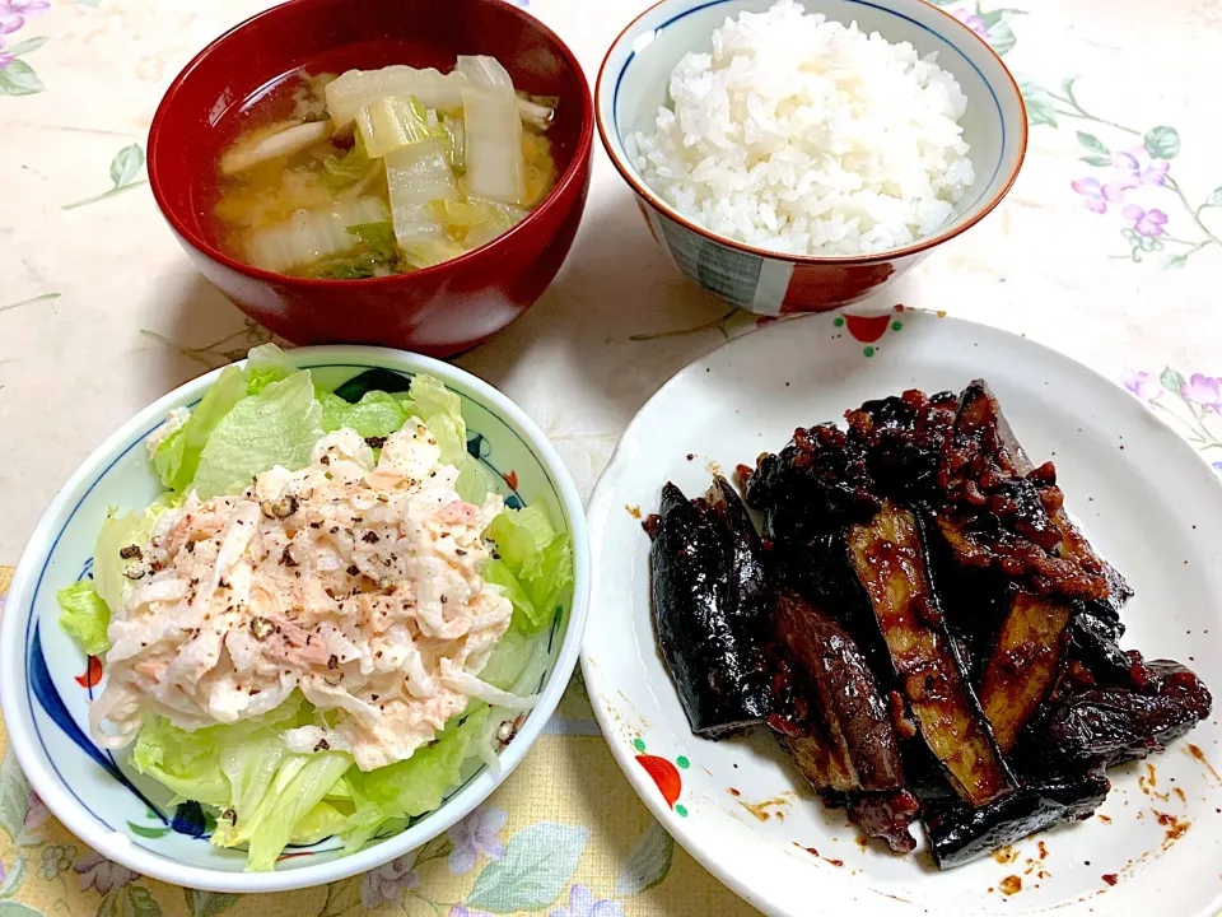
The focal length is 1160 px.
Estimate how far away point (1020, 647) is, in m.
0.287
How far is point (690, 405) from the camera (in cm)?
33.1
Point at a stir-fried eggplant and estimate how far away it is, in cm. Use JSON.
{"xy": [915, 625], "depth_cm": 28.9}
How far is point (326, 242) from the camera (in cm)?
32.0
